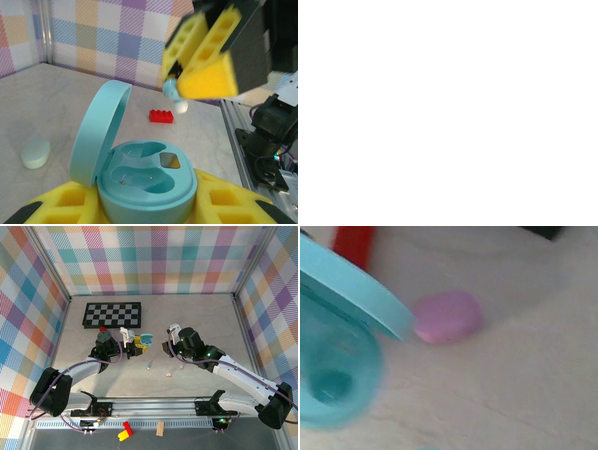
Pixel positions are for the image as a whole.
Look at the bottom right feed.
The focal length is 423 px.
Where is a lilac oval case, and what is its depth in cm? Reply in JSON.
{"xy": [446, 316], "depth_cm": 35.7}
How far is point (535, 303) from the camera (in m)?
0.371
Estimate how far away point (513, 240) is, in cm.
41.1
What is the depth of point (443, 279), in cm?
40.9
